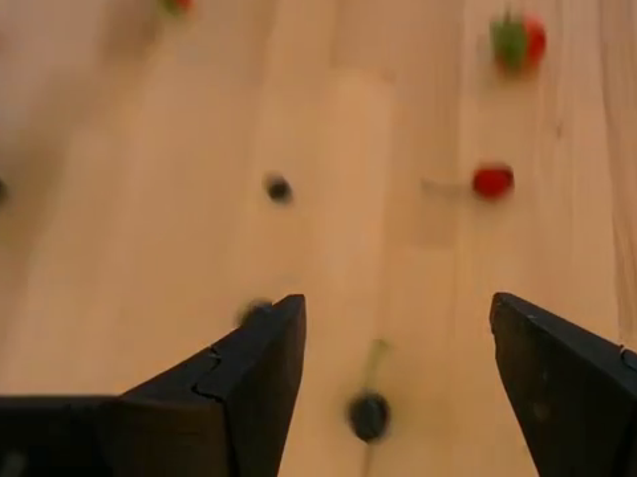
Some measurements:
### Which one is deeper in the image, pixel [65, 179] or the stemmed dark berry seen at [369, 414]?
pixel [65, 179]

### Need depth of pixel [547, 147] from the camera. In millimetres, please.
about 276 millimetres

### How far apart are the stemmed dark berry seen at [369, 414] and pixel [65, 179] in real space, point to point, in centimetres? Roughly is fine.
about 27 centimetres

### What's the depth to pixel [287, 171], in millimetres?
about 298 millimetres

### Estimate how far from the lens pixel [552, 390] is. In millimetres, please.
about 72 millimetres

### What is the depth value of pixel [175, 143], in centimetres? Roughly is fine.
about 32 centimetres

